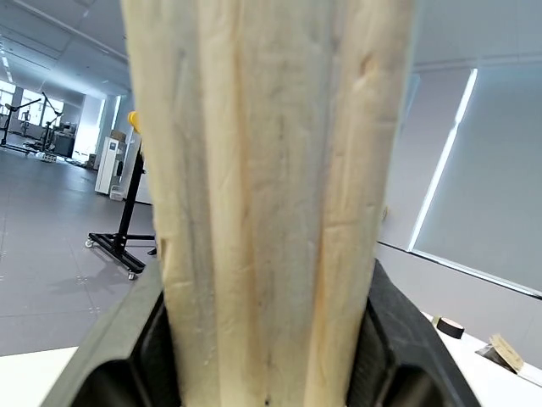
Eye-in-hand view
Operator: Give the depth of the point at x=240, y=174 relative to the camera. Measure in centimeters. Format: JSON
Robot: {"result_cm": 4.7}
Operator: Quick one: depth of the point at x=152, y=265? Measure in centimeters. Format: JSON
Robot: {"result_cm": 6.8}
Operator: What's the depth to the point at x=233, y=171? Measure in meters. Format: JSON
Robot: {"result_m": 0.047}
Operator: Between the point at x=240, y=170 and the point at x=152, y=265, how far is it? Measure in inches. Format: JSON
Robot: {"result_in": 1.5}
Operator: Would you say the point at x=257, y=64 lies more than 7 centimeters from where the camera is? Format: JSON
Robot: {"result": false}
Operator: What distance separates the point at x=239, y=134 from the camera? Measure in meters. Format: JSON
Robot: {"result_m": 0.044}
